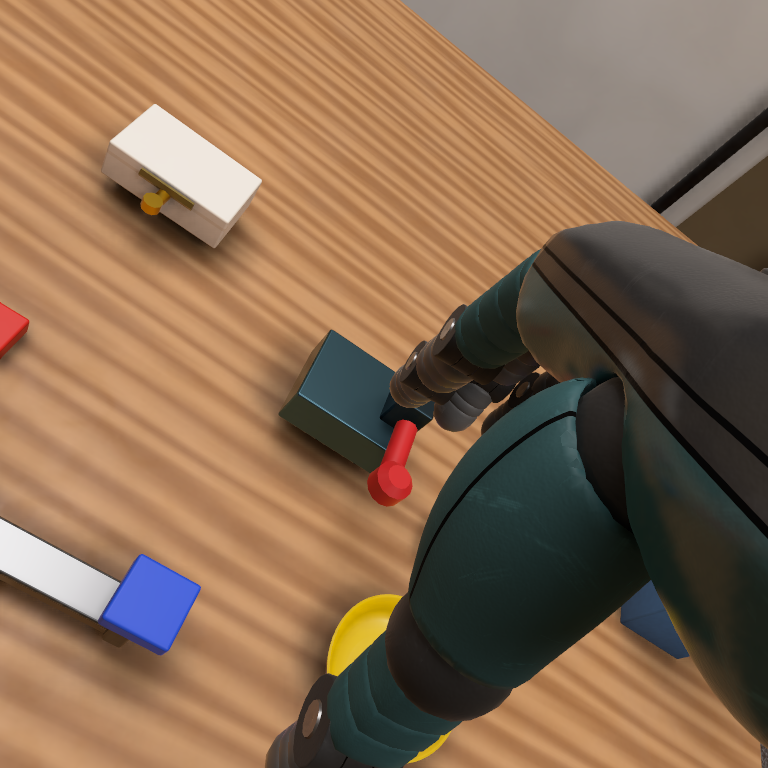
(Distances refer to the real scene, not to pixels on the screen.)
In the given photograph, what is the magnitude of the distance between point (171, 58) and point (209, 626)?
0.517 m

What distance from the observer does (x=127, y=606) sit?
1.146 ft

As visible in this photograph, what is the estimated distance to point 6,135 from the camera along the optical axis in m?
0.512

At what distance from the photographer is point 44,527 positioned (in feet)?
1.301

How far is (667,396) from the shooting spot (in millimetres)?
75

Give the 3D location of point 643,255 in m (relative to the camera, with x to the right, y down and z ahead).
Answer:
(0.039, -0.019, 0.104)

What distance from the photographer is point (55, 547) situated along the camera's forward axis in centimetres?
37.8

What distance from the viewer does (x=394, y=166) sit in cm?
75.2

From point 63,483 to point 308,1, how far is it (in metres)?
0.669

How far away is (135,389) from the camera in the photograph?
46.7cm

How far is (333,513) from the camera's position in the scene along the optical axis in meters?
0.501

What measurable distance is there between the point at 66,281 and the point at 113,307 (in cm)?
3.5

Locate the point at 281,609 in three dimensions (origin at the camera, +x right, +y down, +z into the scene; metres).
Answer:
(-0.066, 0.146, 0.446)

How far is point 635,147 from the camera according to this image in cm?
148.9

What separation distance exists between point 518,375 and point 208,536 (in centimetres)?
30.1

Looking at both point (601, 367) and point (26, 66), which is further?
point (26, 66)

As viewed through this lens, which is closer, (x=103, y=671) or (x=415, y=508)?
(x=103, y=671)

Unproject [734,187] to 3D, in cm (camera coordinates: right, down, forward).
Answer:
(134.9, -75.6, 265.3)

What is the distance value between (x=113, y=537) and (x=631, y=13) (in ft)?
4.464

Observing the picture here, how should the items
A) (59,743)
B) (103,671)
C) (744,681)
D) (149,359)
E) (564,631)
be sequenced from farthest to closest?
1. (149,359)
2. (103,671)
3. (59,743)
4. (564,631)
5. (744,681)

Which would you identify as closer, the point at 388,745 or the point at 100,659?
the point at 388,745

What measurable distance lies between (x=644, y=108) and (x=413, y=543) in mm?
1250

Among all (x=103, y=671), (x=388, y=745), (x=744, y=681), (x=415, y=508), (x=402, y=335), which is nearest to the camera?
(x=744, y=681)
